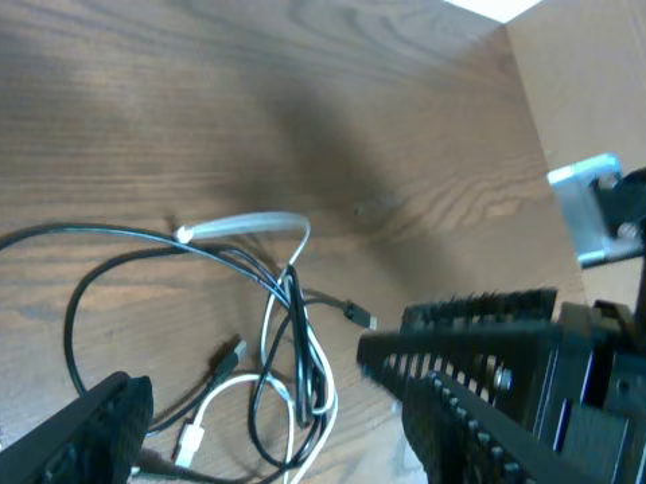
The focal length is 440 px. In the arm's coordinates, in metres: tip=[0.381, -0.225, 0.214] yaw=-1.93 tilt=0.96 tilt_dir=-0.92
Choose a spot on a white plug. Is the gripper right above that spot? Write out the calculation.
White plug: pixel (193, 432)
Where the gripper would land: (58, 384)
Gap right in the picture ≈ 0.091 m
Gap up in the picture ≈ -0.031 m
Picture right, in the arm's axes = (cos(yaw), sin(yaw)) = (cos(-1.93), sin(-1.93)) = (-0.352, -0.936)
Picture up, in the arm's axes = (-sin(yaw), cos(yaw)) = (0.936, -0.352)
Move = gap right * picture right + gap up * picture up = 0.091 * (-0.352, -0.936) + (-0.031) * (0.936, -0.352) = (-0.061, -0.074) m
Target = tip + move = (0.381, -0.225) + (-0.061, -0.074) = (0.320, -0.299) m
Length of the move = sqrt((-0.061)^2 + (-0.074)^2) = 0.096 m
Lined up (within 0.02 m)? 0.096 >= 0.02, so no
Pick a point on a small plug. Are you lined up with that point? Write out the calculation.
Small plug: pixel (357, 315)
Where the gripper would land: (58, 384)
Gap right in the picture ≈ 0.254 m
Gap up in the picture ≈ 0.066 m
Picture right, in the arm's axes = (cos(yaw), sin(yaw)) = (cos(-1.93), sin(-1.93)) = (-0.352, -0.936)
Picture up, in the arm's axes = (-sin(yaw), cos(yaw)) = (0.936, -0.352)
Move = gap right * picture right + gap up * picture up = 0.254 * (-0.352, -0.936) + 0.066 * (0.936, -0.352) = (-0.028, -0.261) m
Target = tip + move = (0.381, -0.225) + (-0.028, -0.261) = (0.353, -0.486) m
Length of the move = sqrt((-0.028)^2 + (-0.261)^2) = 0.262 m
Lined up (within 0.02 m)? 0.262 >= 0.02, so no
